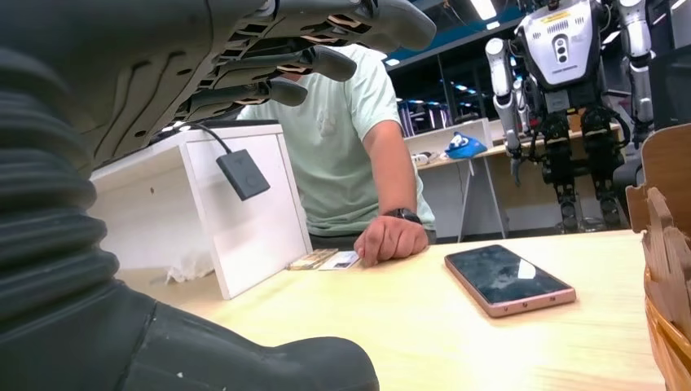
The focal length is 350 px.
When the spot at (367,192) and the spot at (375,257) are compared by distance to the camera, the closer is the spot at (375,257).
Judging by eye, the spot at (389,251) is 535 mm from the camera.
